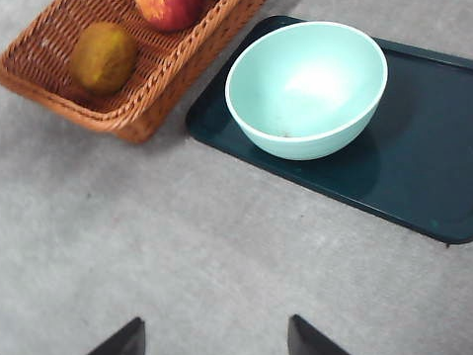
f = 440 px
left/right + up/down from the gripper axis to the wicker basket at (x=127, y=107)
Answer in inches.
left by 2.8 inches, up by 1.1 inches
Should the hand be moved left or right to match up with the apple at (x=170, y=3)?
left
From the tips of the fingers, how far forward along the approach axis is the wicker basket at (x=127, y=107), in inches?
approximately 10.7 inches
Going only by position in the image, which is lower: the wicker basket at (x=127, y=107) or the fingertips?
the fingertips
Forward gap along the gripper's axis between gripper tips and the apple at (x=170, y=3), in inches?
approximately 14.8 inches
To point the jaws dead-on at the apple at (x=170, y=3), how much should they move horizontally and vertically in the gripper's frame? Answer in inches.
left by 1.7 inches, up by 4.5 inches
